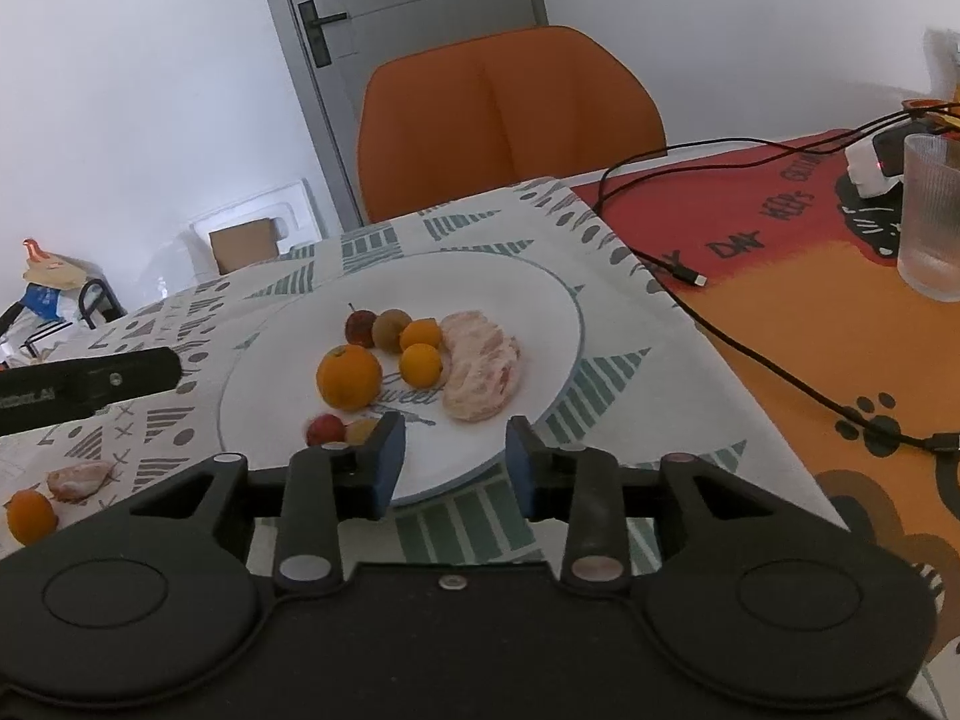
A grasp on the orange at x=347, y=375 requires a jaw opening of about 3.8 centimeters.
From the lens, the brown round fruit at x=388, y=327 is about 31.2 centimeters away.
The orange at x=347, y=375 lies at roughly 27.2 centimeters from the camera.
